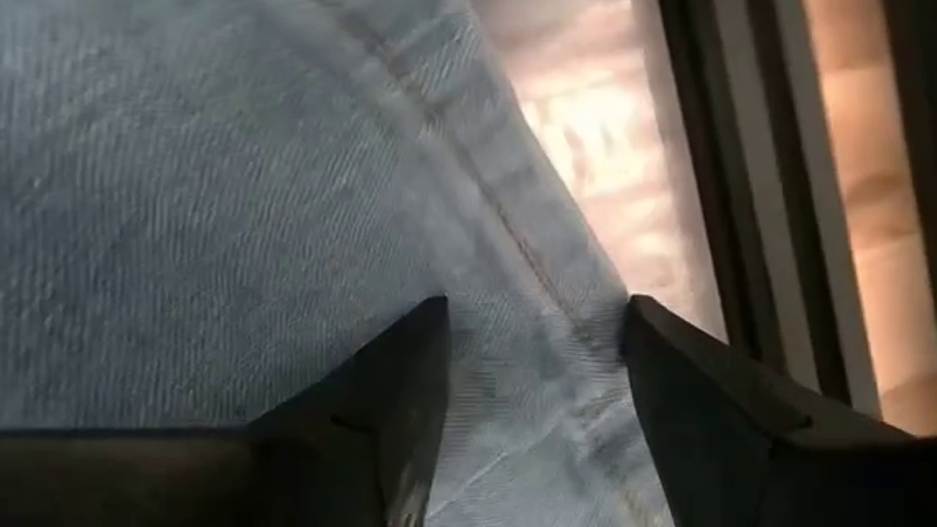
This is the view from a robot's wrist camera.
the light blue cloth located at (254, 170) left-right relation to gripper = left
